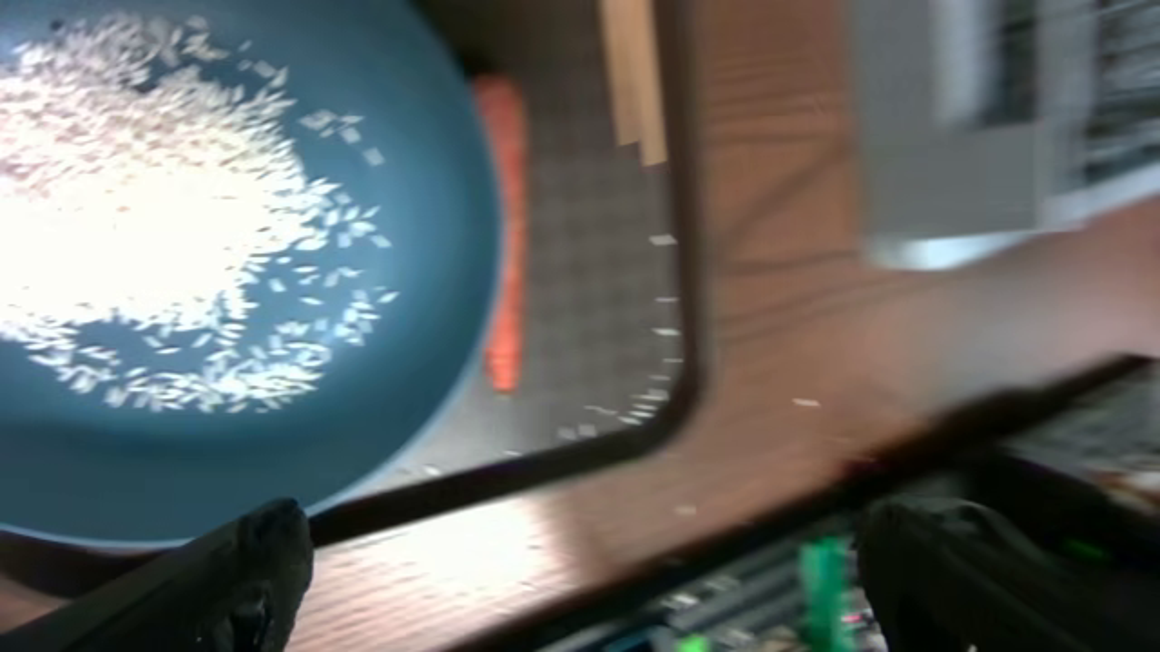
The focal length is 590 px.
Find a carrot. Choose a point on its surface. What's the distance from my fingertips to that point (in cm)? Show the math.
Where the fingertips would meet: at (578, 535), depth ≈ 9.5 cm
Carrot: at (497, 93), depth ≈ 24.1 cm
Ahead = object depth − fingertip depth = 24.1 − 9.5 = 14.6 cm
Right of the fingertips ≈ -3.5 cm
Down from the fingertips ≈ -13.0 cm
Distance = √(ahead² + right² + down²) = √(14.6² + (-3.5)² + (-13.0)²) = 19.9 cm
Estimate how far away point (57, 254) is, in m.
0.20
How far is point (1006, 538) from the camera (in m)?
0.32
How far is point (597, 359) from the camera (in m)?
0.28
